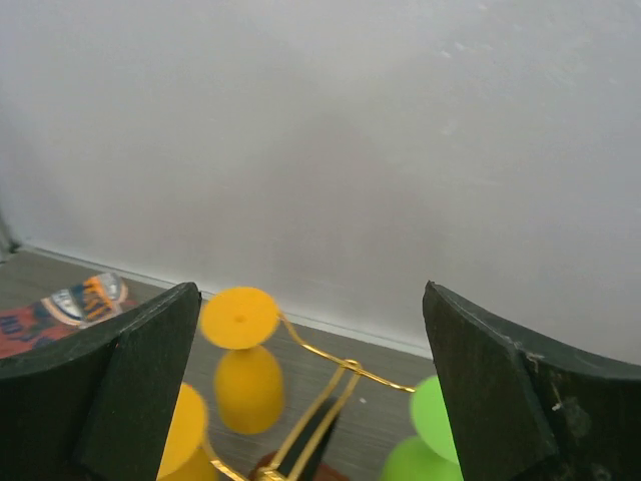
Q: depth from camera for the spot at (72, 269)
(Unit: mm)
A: roughly 741 millimeters
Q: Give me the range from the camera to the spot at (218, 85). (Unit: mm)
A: roughly 481 millimeters
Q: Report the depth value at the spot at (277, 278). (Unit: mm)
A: roughly 668 millimeters
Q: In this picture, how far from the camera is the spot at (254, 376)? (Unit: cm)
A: roughly 41.5 centimeters
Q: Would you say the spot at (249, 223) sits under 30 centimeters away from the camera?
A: no
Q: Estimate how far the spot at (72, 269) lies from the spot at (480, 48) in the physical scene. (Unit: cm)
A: roughly 75.8 centimeters
